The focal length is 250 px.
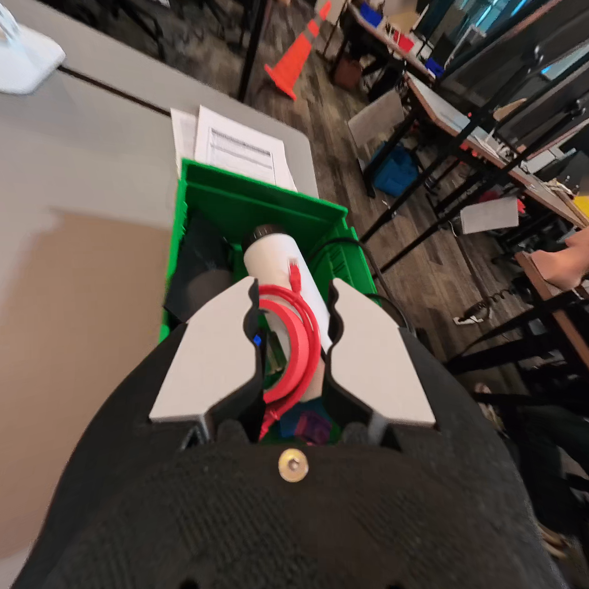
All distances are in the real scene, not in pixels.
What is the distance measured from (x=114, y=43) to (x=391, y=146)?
2.15 meters

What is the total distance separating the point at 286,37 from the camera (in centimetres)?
342.6

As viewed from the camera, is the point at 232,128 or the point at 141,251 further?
the point at 232,128

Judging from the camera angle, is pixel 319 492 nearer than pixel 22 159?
Yes

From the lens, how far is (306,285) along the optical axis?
26.6cm

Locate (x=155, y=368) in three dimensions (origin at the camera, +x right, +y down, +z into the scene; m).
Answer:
(-0.042, 0.023, 0.075)

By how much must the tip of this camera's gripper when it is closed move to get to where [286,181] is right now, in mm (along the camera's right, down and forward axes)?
(-15, -219, 347)

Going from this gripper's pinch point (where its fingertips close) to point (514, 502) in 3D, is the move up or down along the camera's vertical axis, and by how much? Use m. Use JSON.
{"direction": "down", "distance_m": 0.049}

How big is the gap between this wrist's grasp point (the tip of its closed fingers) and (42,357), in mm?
229

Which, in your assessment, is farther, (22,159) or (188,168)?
(22,159)

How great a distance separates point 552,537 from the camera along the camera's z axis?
1049 millimetres

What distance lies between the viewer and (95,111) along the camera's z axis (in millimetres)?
362

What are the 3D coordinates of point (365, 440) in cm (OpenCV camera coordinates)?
(1.7, 3.5, 5.9)

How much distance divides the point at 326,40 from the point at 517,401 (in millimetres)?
5861

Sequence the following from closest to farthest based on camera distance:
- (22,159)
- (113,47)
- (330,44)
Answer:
1. (22,159)
2. (113,47)
3. (330,44)

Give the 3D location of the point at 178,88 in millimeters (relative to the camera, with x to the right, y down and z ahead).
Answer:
(-227, -403, 484)

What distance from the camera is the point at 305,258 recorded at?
1.340 feet

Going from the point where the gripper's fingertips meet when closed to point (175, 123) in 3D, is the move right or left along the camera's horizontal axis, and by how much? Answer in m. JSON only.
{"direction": "left", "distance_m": 0.206}

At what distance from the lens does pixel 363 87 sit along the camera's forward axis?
4.07m

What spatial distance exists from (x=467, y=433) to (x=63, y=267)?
0.34 metres

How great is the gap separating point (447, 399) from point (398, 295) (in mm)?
1798

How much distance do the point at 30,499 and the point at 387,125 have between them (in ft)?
9.22

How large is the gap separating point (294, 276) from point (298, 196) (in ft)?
0.38

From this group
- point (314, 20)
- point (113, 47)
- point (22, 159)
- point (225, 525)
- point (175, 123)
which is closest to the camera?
point (225, 525)

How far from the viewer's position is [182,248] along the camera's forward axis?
21.0 cm

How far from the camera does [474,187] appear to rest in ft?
10.85

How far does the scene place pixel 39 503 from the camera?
17.0cm
